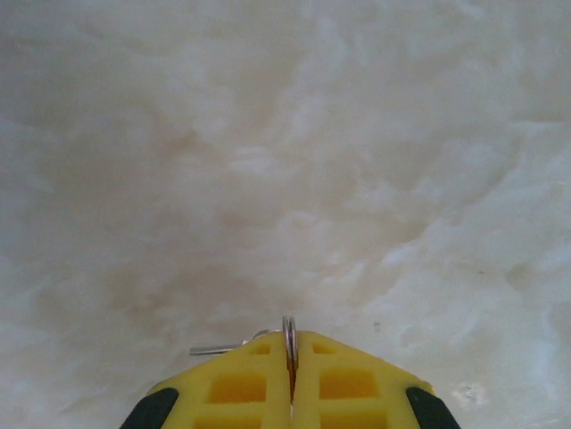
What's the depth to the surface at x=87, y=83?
about 182 millimeters
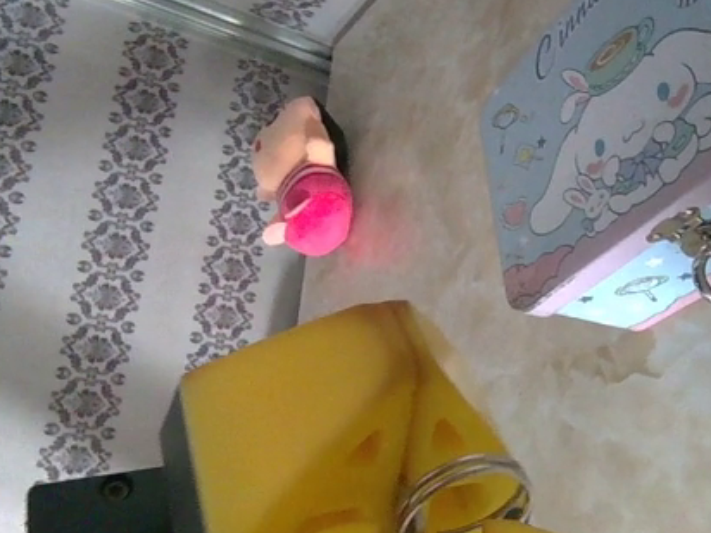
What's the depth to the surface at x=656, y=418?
about 302 millimeters
